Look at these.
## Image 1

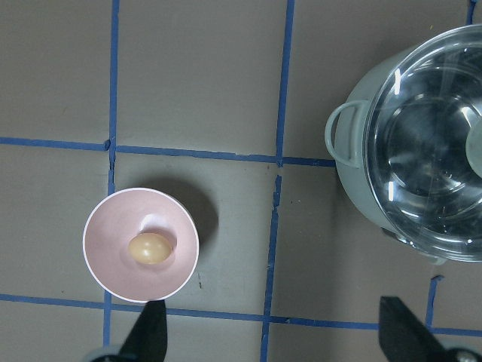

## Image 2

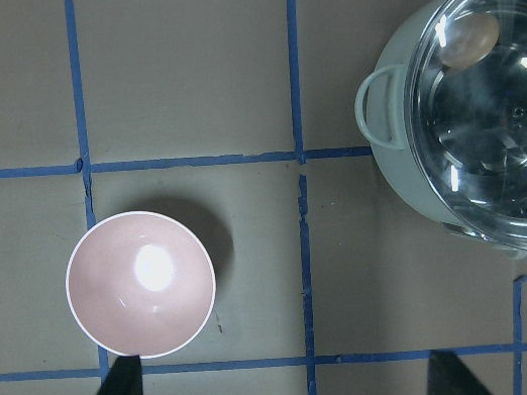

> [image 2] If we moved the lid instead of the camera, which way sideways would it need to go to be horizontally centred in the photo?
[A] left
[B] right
[A]
